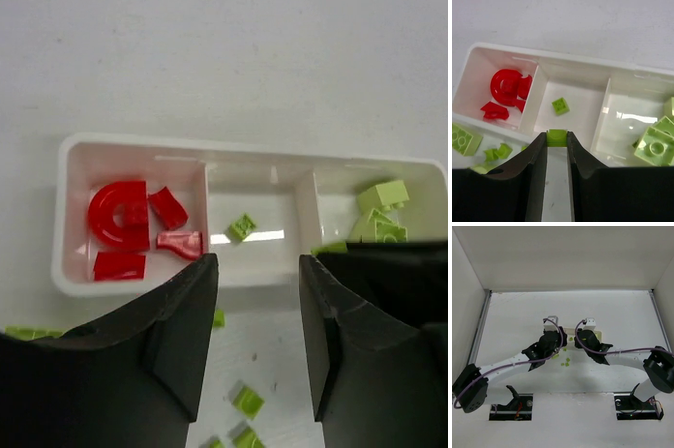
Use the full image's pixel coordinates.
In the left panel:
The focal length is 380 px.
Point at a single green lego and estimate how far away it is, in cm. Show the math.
Location: (244, 226)
Edge pixels: (233, 235), (250, 218)
Span in the image = √((250 − 233)² + (235 − 218)²) = 24 px
True span ≈ 1.9 cm
Distance from the camera = focal length × true span ÷ span in the image = 380 × 1.9 ÷ 24 = 30.1 cm
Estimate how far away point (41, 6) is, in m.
0.306
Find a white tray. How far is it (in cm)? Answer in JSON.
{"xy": [256, 201], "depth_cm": 31.9}
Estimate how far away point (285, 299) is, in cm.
30.9
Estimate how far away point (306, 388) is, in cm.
29.4
